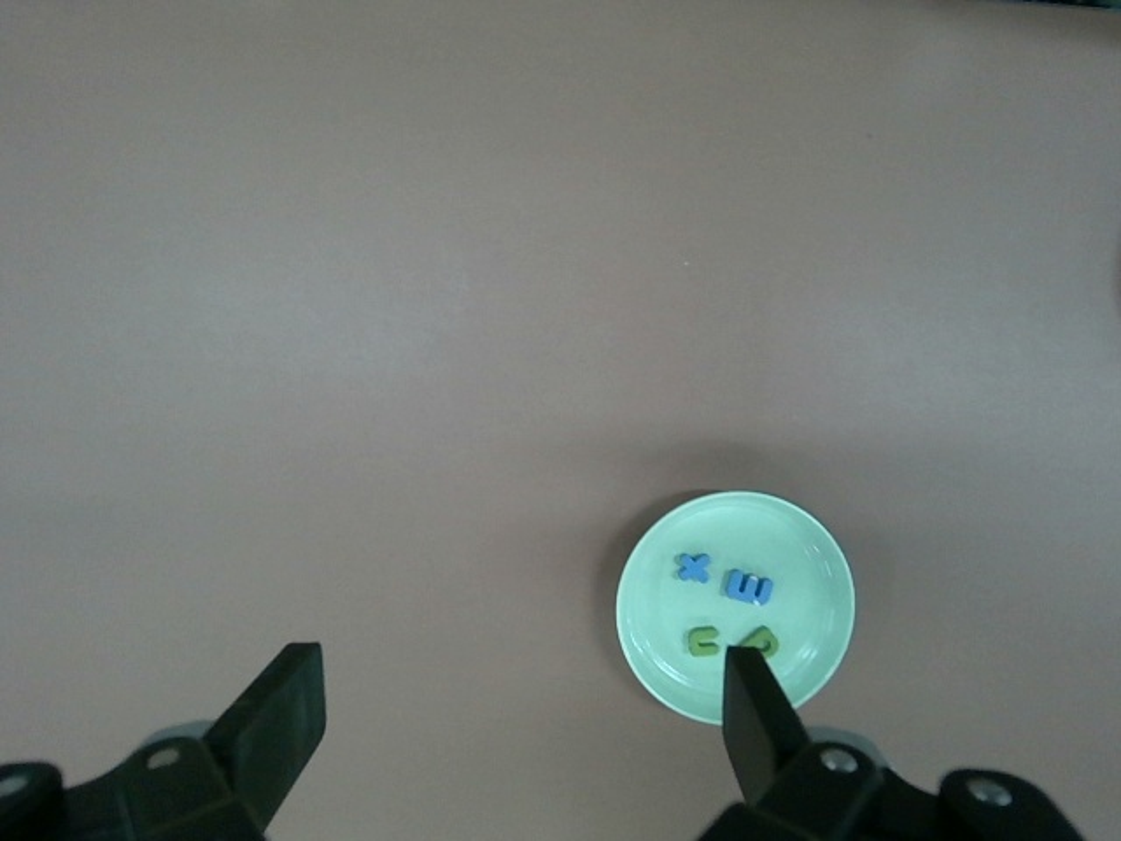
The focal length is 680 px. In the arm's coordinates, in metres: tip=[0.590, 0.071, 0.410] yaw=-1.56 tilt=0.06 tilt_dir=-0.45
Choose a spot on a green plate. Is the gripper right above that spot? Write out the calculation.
Green plate: at (678, 621)
Where the gripper would land: (541, 486)
Error right in the picture: about 0.115 m
Error up in the picture: about -0.119 m
Picture right, in the arm's axes = (cos(yaw), sin(yaw)) = (cos(-1.56), sin(-1.56)) = (0.011, -1.000)
Picture up, in the arm's axes = (-sin(yaw), cos(yaw)) = (1.000, 0.011)
Move = error right * picture right + error up * picture up = 0.115 * (0.011, -1.000) + (-0.119) * (1.000, 0.011) = (-0.118, -0.116) m
New position = tip + move = (0.590, 0.071) + (-0.118, -0.116) = (0.472, -0.045) m
Distance to move = sqrt((-0.118)^2 + (-0.116)^2) = 0.165 m
Lined up (within 0.02 m)? 0.165 >= 0.02, so no
